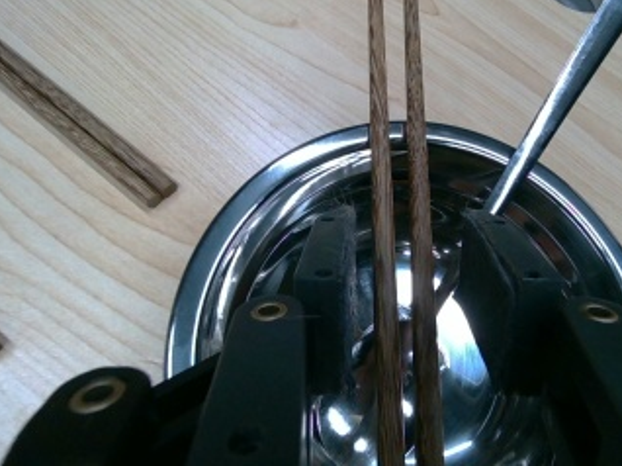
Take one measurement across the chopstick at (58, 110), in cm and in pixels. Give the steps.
Physical size ≈ 1.3 cm
Edge pixels: (48, 123), (70, 97)
Size in pixels = √((70 − 48)² + (123 − 97)²) = 34 px
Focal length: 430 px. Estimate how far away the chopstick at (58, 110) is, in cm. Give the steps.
Depth = focal length × physical size / size in pixels = 430 × 1.3 / 34 = 16.4 cm
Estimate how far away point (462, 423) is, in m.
0.138
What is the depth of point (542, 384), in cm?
7.5
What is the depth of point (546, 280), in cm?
7.2
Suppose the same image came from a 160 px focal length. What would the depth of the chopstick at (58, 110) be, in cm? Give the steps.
Depth = focal length × physical size / size in pixels = 160 × 1.3 / 34 = 6.1 cm
